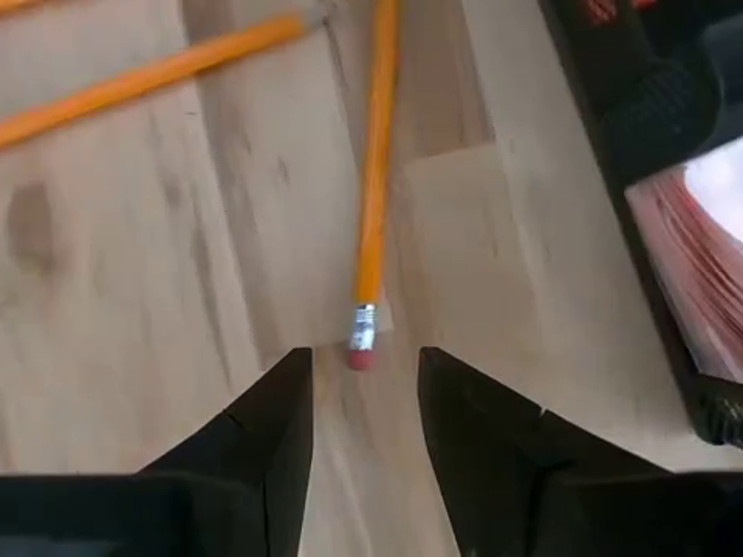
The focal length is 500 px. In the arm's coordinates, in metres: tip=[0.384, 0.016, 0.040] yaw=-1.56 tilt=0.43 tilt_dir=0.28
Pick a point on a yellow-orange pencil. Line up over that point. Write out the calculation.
Yellow-orange pencil: at (386, 45)
Going straight down, the gripper lands at: (378, 347)
Error right in the image ≈ 0.003 m
Error up in the image ≈ 0.092 m
Image right, in the arm's axes = (cos(yaw), sin(yaw)) = (cos(-1.56), sin(-1.56)) = (0.011, -1.000)
Image up, in the arm's axes = (-sin(yaw), cos(yaw)) = (1.000, 0.011)
Move = error right · image right + error up · image up = 0.003 · (0.011, -1.000) + 0.092 · (1.000, 0.011) = (0.092, -0.002) m
New position = tip + move = (0.384, 0.016) + (0.092, -0.002) = (0.476, 0.014) m
Distance to move = √(0.092² + (-0.002)²) = 0.092 m
Lined up to begin with (within 0.02 m)? 0.092 ≥ 0.02, so no
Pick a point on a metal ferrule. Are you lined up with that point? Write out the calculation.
Metal ferrule: at (366, 317)
Going straight down, the gripper lands at: (378, 347)
Error right in the image ≈ -0.004 m
Error up in the image ≈ 0.009 m
Image right, in the arm's axes = (cos(yaw), sin(yaw)) = (cos(-1.56), sin(-1.56)) = (0.011, -1.000)
Image up, in the arm's axes = (-sin(yaw), cos(yaw)) = (1.000, 0.011)
Move = error right · image right + error up · image up = -0.004 · (0.011, -1.000) + 0.009 · (1.000, 0.011) = (0.009, 0.004) m
New position = tip + move = (0.384, 0.016) + (0.009, 0.004) = (0.393, 0.020) m
Distance to move = √(0.009² + 0.004²) = 0.010 m
Lined up (within 0.02 m)? 0.010 < 0.02, so yes
